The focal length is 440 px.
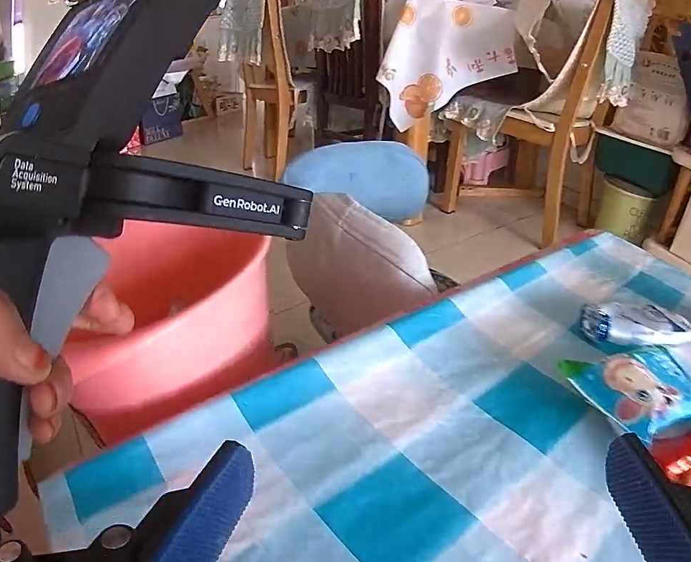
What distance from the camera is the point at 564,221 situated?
1.529 m

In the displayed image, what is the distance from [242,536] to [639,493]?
0.166 m

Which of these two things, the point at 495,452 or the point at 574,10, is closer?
the point at 495,452

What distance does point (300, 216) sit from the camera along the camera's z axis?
0.165 m

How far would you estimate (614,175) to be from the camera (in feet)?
4.252

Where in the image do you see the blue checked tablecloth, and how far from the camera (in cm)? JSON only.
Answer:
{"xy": [407, 497], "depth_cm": 19.0}

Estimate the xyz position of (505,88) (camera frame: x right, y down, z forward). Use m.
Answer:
(0.503, -0.655, 1.307)

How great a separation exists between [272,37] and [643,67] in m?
1.354

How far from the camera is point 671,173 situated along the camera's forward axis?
1105 millimetres

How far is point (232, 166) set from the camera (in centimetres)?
213.3

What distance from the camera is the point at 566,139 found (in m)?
1.141

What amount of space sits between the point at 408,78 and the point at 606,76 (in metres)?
0.586

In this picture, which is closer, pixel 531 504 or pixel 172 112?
pixel 531 504

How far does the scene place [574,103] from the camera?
1075mm

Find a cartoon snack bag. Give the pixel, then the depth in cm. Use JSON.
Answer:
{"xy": [637, 396], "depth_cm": 19.4}

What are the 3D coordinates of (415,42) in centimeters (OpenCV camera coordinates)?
(17.4, -70.7, 115.4)

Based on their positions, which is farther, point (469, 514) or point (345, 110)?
point (345, 110)

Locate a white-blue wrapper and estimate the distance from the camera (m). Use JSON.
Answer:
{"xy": [637, 324], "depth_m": 0.261}

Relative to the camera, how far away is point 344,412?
0.237 m

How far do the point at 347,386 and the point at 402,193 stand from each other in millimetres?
484
